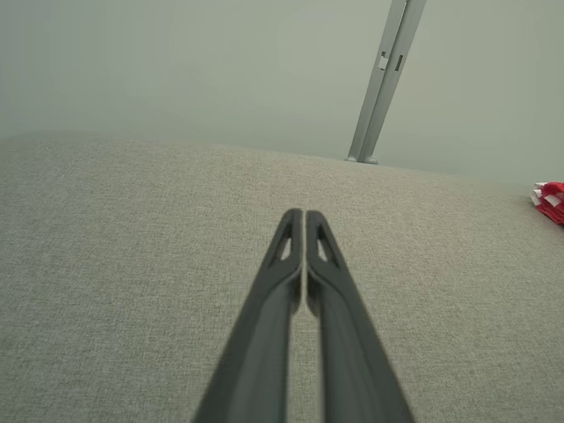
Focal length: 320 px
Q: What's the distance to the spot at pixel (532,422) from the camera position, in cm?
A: Around 18.9cm
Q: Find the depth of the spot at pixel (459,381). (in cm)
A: Around 20.3cm
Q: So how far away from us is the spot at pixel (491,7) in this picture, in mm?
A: Around 576mm
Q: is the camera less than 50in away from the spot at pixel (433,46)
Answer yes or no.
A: Yes
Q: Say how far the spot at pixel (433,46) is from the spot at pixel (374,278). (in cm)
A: Around 58.0cm
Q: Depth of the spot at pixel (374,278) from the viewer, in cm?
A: Around 25.9cm
